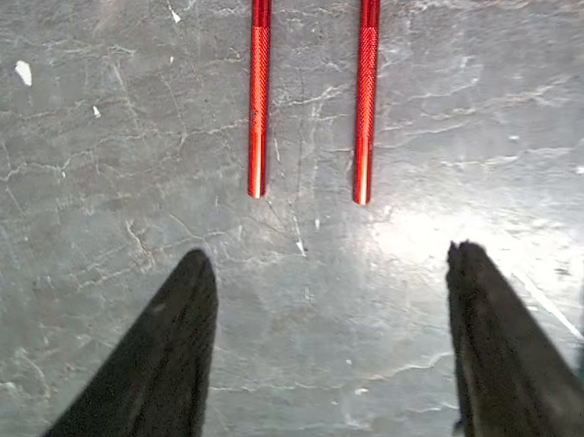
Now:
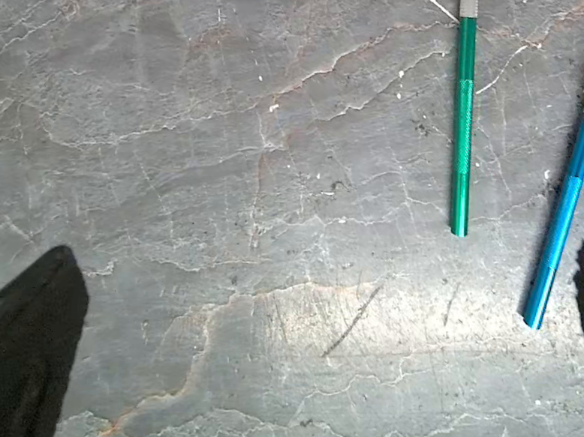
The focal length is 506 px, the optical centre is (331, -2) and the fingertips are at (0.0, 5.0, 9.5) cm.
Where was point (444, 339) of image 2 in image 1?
out of view
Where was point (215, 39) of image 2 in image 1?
[301, 316]
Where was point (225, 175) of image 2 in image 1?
out of view
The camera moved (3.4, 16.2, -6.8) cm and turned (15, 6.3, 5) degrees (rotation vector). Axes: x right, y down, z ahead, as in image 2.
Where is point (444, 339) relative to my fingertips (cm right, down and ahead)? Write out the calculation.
Match in image 1: out of view, so can't triangulate
Estimated depth ≈ 23.3 cm
Right of the camera ≈ 5.2 cm
Down from the camera ≈ 14.8 cm
From the fingertips = (right, down, depth) - fingertips = (5.2, 14.8, 23.3) - (0.0, 5.0, 9.5) = (5.2, 9.8, 13.8) cm
Is that point where the fingertips would close? no
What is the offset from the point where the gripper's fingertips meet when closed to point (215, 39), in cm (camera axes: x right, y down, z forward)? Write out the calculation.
Match in image 1: (301, 316)
Lens distortion: small
With the camera's turn undone = (301, 316) rotated by (-15, -6.3, -5) degrees = (272, 554)
Disparity in y = 554 - 39 = 515 px
Pixels from centre = 554 - (-2) = 556 px
Depth = (focal length · move down - pixels from centre · move ahead) / disparity = (506 · 16.2 - 556 · (-6.8)) / 515 = (8197.2 - (-3780.8)) / 515 = 11978 / 515 = 23.3 cm
Right of the camera ≈ -5.3 cm
Down from the camera ≈ 1.7 cm
From the fingertips = (right, down, depth) - fingertips = (-5.3, 1.7, 23.3) - (0.0, 5.0, 9.5) = (-5.3, -3.3, 13.8) cm
Is that point where the fingertips would close? no
